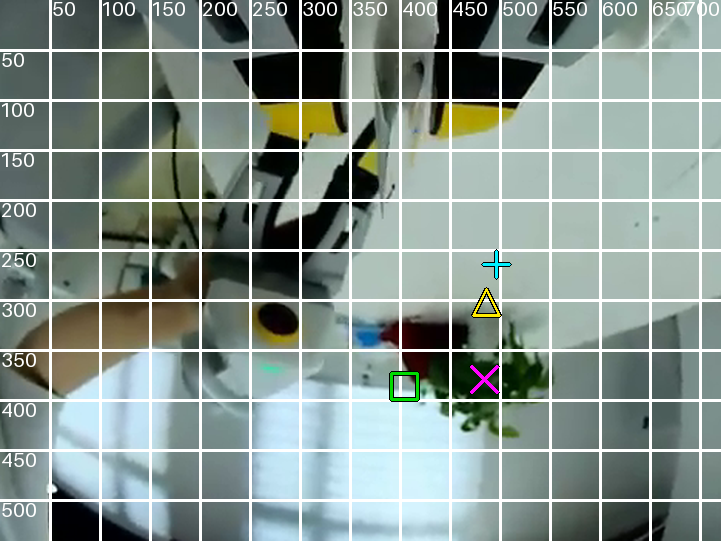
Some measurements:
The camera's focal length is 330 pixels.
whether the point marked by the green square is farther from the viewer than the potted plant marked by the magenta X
Yes
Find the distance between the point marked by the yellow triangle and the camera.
Approx. 75.8 cm
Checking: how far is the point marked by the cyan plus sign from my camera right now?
Approx. 55.2 cm
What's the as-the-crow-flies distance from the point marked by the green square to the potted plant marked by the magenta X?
Approx. 160.3 cm
